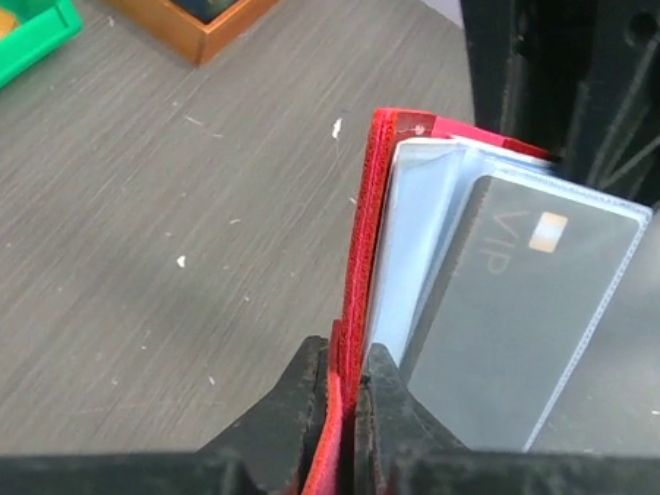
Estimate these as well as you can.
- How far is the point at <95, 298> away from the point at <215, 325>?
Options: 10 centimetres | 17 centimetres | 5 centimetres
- 10 centimetres
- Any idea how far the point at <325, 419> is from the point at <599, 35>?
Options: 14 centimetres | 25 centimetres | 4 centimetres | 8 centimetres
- 14 centimetres
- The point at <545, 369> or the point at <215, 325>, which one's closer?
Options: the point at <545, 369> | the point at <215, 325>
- the point at <545, 369>
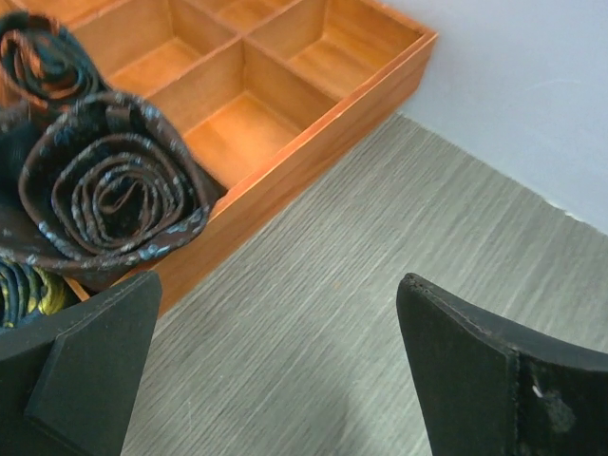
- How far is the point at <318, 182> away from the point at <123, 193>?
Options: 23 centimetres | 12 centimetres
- 12 centimetres
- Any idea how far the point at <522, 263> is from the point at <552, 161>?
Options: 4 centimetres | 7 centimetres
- 7 centimetres
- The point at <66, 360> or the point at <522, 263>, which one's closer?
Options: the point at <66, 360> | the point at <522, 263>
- the point at <66, 360>
